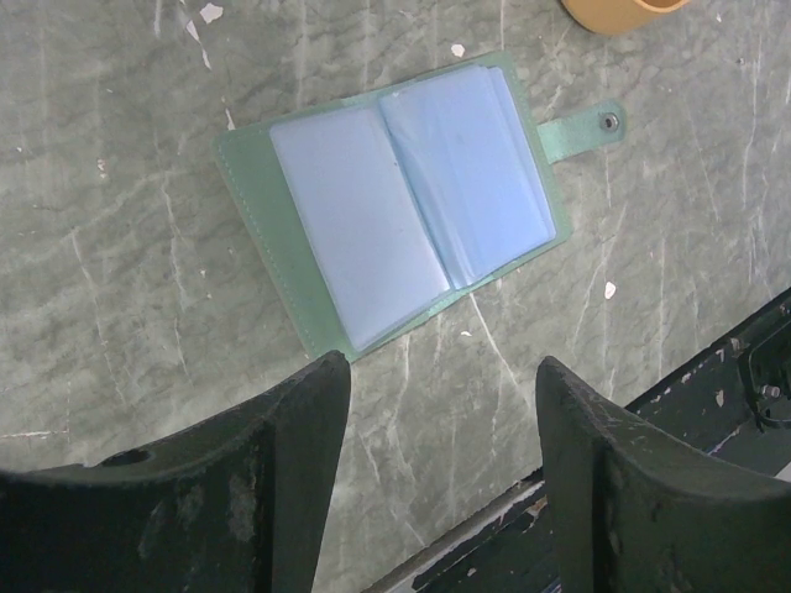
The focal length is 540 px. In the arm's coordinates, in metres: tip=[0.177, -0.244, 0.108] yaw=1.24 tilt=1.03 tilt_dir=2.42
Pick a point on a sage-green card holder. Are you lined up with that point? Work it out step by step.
Sage-green card holder: pixel (397, 198)
Where the gripper would land if lowered vertically: (327, 342)
Offset right in the picture ~ 0.024 m
Offset up in the picture ~ 0.063 m
Picture right, in the arm's axes = (cos(yaw), sin(yaw)) = (cos(1.24), sin(1.24)) = (0.325, 0.946)
Picture up, in the arm's axes = (-sin(yaw), cos(yaw)) = (-0.946, 0.325)
Move = offset right * picture right + offset up * picture up = 0.024 * (0.325, 0.946) + 0.063 * (-0.946, 0.325) = (-0.052, 0.043) m
New position = tip + move = (0.177, -0.244) + (-0.052, 0.043) = (0.125, -0.201) m
Distance to move = sqrt((-0.052)**2 + 0.043**2) = 0.067 m
Lined up (within 0.02 m)? 0.067 >= 0.02, so no
